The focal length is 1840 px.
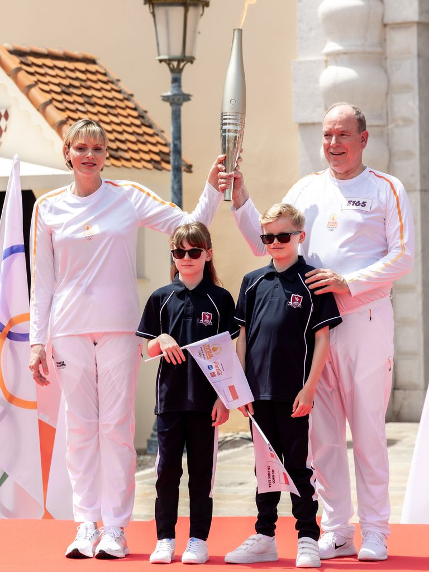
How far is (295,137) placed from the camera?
1783 centimetres

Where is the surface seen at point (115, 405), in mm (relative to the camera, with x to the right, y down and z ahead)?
(-419, 507, 7802)

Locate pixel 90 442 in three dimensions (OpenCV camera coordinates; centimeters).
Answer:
(-53, 67, 789)

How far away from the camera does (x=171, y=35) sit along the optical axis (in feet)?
48.0

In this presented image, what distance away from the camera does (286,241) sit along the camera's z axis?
7.46 meters

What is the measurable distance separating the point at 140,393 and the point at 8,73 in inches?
129

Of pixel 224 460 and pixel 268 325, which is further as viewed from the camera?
pixel 224 460

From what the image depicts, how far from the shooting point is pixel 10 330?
10850mm

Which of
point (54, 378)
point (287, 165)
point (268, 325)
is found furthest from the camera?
point (287, 165)

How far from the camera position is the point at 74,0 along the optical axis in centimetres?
1938

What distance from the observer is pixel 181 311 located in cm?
759

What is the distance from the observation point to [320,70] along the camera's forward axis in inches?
669

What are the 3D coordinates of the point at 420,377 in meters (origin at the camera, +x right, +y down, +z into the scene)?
(1.84, 0.82, 16.47)

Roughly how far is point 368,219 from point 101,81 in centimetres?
1120

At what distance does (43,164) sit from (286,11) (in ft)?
9.64

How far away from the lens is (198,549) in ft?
24.1

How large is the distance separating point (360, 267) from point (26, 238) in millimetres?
10191

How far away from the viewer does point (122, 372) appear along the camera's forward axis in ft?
25.6

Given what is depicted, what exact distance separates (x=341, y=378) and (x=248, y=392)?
1.63 ft

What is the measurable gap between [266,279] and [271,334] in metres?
0.30

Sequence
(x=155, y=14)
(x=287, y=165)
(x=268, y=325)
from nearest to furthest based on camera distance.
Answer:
(x=268, y=325) → (x=155, y=14) → (x=287, y=165)

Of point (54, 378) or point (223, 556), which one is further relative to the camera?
point (54, 378)

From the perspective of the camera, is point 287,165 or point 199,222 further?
point 287,165
